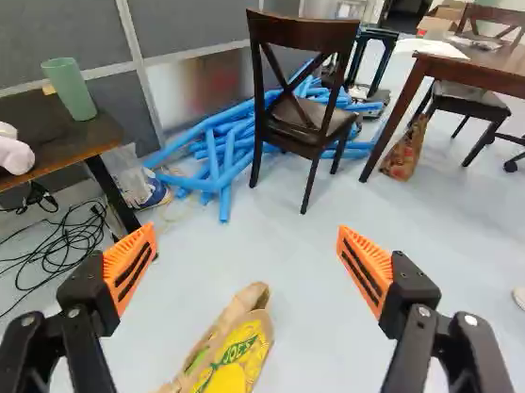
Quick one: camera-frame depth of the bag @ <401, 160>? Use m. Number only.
1.458

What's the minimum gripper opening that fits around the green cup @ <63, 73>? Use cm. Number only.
8.3

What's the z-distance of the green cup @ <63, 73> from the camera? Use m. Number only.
0.630

